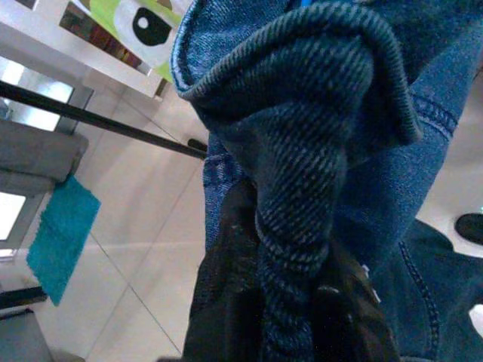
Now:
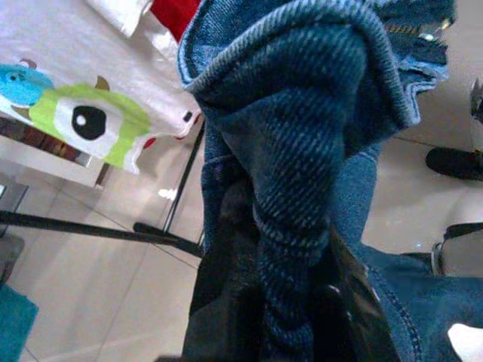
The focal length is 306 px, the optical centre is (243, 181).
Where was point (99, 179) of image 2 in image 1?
[159, 91]
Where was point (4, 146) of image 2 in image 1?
[72, 44]
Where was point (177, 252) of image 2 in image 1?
hidden
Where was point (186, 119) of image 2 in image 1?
hidden
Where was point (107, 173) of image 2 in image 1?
[166, 86]
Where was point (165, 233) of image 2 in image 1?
hidden
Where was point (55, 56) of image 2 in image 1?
out of view
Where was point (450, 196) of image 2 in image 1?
out of view
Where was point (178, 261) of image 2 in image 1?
hidden
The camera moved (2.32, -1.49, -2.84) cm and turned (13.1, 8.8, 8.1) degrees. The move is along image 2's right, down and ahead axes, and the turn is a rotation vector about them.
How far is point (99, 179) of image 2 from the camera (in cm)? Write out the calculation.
Same point in image 1: (159, 91)
Lens distortion: small
With the camera's turn undone = (159, 91) rotated by (-13.1, -8.8, -8.1) degrees = (102, 177)
Parallax in x = 102 − 99 = 3 px, too small to triangulate
Estimated depth ≈ 114.8 cm
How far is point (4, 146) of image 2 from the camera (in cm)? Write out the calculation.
Same point in image 1: (72, 44)
Lens distortion: small
With the camera's turn undone = (72, 44) rotated by (-13.1, -8.8, -8.1) degrees = (5, 140)
Parallax in y = 140 − 146 = -6 px, too small to triangulate
Estimated depth ≈ 82.9 cm
